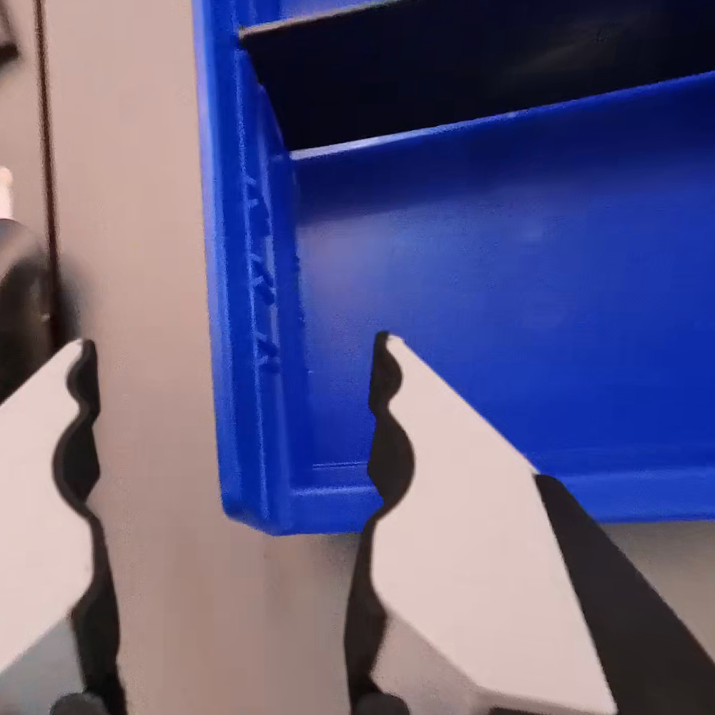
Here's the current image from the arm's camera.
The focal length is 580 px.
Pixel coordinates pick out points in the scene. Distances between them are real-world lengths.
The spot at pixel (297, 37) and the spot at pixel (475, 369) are 132 millimeters apart.
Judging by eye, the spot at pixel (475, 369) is 239 millimeters from the camera.
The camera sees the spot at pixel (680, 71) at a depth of 244 millimeters.
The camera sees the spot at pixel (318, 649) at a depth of 223 millimeters.
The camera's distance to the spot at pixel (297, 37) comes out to 179 millimeters.
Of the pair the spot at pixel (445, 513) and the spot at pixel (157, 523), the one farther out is the spot at pixel (157, 523).
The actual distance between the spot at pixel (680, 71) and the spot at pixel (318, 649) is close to 252 millimeters.
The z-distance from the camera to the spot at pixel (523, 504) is 90 millimeters.
